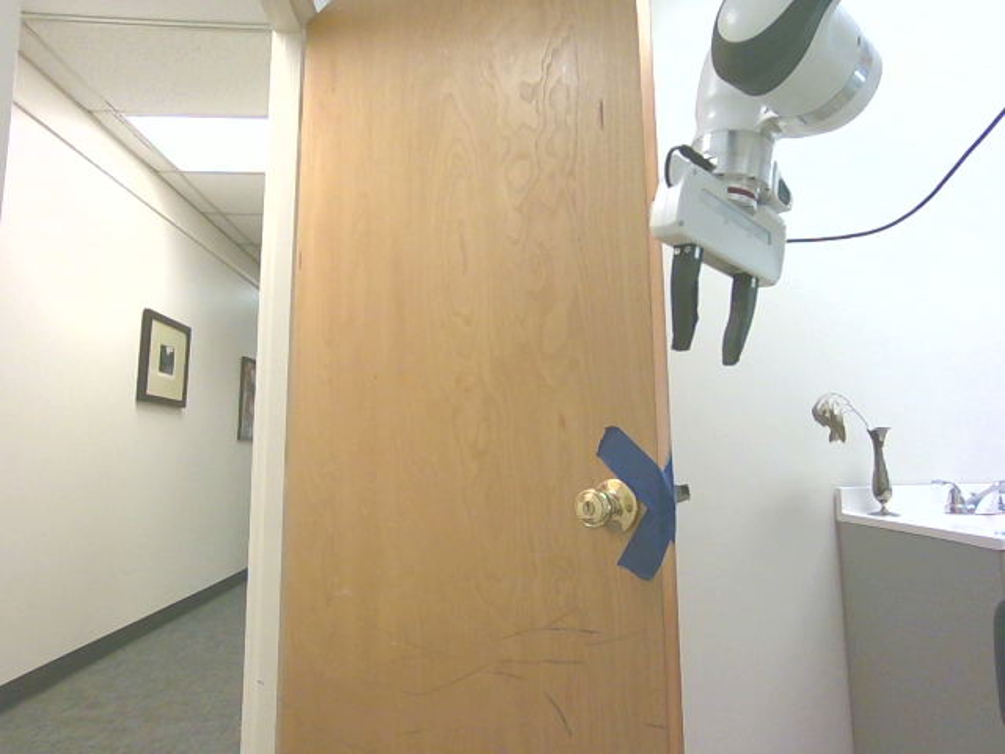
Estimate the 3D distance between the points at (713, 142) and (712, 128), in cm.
1.7
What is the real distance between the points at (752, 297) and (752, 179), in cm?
12.3
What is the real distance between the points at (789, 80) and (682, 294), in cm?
20.3
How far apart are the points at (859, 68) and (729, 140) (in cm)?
12.0
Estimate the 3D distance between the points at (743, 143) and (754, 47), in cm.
11.1
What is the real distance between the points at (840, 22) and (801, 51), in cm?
4.9
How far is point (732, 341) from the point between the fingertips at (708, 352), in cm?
4.4
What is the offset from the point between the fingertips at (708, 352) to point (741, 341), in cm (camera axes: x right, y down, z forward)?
4.1, -1.2, 1.8
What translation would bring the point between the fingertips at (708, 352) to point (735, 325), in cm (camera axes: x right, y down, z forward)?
3.7, -3.0, 2.6
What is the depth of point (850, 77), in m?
0.550
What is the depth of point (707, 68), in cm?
64.1
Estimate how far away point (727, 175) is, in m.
0.614
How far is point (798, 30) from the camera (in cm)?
49.5
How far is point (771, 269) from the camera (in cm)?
67.5
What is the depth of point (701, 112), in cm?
64.2
